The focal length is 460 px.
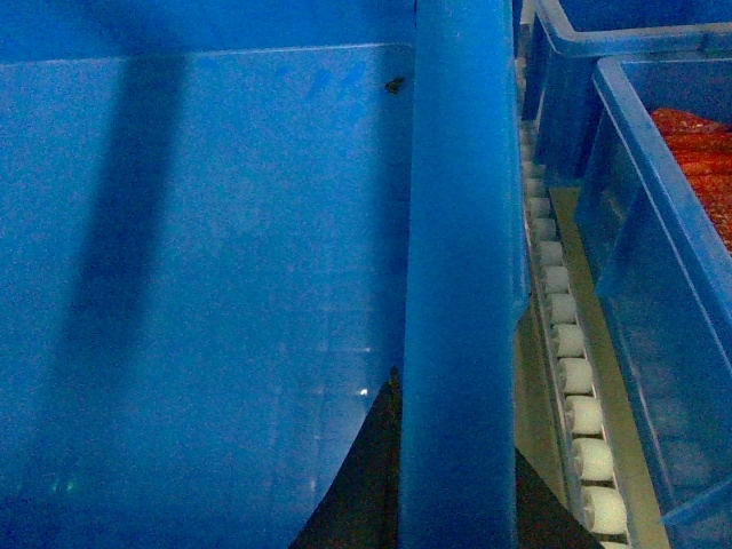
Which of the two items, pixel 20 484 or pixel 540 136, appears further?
pixel 540 136

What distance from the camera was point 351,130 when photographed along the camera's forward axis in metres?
0.271

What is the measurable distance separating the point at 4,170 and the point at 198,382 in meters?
0.158

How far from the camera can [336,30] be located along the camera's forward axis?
0.948ft

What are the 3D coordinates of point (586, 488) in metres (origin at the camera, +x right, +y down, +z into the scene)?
(0.158, 0.153, 0.337)

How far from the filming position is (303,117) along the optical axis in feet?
0.903

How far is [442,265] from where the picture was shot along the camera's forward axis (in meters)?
0.070

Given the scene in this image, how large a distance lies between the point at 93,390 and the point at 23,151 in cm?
17.6

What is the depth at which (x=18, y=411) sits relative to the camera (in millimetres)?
244

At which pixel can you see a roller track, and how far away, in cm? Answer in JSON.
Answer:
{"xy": [572, 379], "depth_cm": 39.6}

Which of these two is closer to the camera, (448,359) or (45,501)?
(448,359)

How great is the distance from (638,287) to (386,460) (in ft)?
1.139

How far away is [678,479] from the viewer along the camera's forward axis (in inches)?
11.26

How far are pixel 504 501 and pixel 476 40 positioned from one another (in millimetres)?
76

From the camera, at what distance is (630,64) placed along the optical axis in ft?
1.333

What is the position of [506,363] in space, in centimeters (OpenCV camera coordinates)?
(1.9, 1.2, 6.6)

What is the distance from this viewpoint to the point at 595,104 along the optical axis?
432mm
